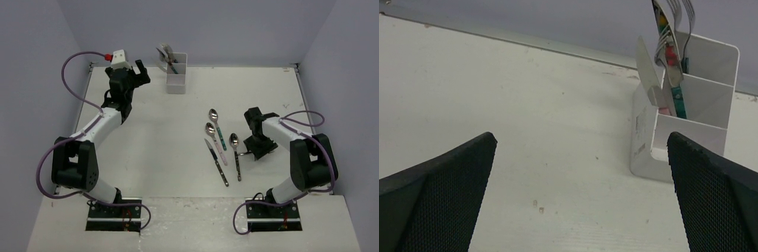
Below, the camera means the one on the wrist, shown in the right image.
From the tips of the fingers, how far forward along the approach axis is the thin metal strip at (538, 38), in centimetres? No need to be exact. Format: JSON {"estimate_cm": 32}
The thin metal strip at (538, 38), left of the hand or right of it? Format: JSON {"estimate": "left"}
